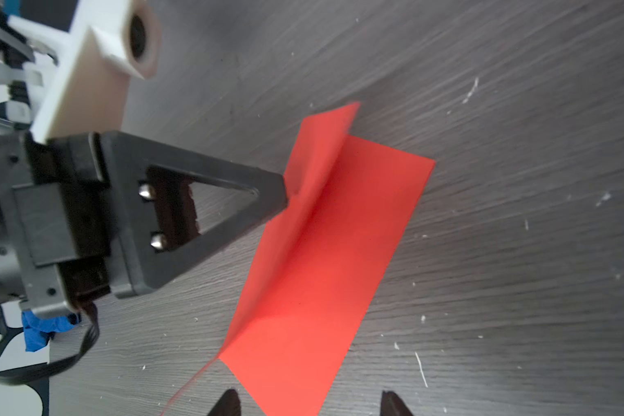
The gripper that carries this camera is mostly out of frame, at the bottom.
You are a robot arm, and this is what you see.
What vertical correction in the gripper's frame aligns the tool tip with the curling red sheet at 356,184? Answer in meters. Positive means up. 0.043
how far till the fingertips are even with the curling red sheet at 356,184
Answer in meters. 0.107
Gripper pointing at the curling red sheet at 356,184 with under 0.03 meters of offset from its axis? Nope
